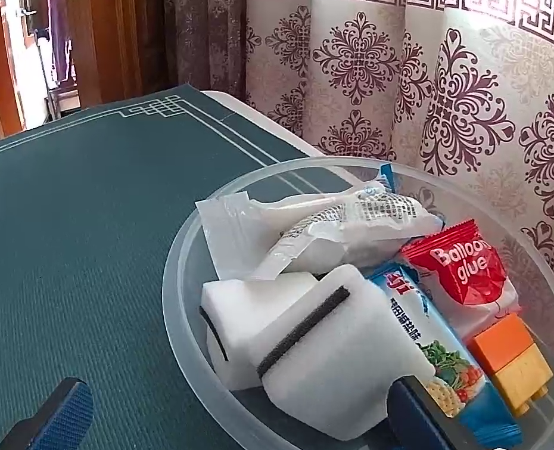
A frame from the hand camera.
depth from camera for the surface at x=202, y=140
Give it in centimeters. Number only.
35.1

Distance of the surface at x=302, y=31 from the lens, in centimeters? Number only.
64.1

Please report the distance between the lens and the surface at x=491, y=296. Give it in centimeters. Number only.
17.3

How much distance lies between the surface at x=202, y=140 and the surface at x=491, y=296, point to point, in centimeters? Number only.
28.5

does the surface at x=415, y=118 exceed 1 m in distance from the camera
No

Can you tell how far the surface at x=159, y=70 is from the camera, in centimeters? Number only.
83.8

